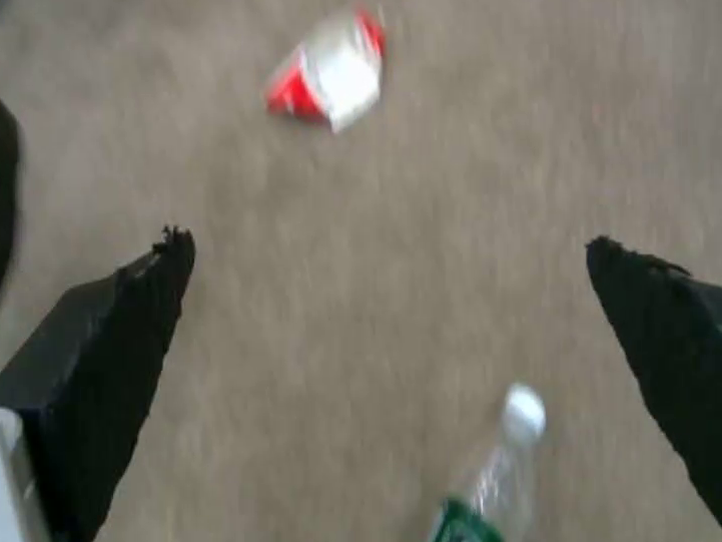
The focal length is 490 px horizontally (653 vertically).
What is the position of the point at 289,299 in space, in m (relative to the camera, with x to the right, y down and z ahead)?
(-0.072, 0.021, 0.494)

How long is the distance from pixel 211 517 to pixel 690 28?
65.3cm

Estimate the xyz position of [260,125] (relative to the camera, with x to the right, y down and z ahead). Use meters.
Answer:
(-0.122, -0.133, 0.591)

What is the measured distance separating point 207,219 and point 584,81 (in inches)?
17.50

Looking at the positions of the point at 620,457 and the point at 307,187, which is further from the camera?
the point at 307,187

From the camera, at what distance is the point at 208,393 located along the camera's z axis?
0.47m

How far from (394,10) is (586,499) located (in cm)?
48.7

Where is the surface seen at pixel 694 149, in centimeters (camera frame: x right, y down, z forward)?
(34.6, -9.4, 50.5)

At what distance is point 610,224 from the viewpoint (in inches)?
19.03

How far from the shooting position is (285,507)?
1.369 ft

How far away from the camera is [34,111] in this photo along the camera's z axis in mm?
651

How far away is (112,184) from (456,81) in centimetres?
42.4

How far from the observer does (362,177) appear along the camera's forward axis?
541mm

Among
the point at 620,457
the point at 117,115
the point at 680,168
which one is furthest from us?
the point at 117,115

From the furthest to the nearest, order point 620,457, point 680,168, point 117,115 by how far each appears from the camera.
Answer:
point 117,115 > point 680,168 > point 620,457

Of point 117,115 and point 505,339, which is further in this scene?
point 117,115

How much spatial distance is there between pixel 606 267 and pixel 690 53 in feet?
1.87

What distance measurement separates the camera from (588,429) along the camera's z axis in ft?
1.35

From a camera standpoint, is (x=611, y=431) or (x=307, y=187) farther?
(x=307, y=187)

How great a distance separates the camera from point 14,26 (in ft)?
2.40

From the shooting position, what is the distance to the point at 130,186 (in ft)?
1.89

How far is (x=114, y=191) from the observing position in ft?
1.90

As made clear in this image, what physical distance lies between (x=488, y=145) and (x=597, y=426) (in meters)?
0.24
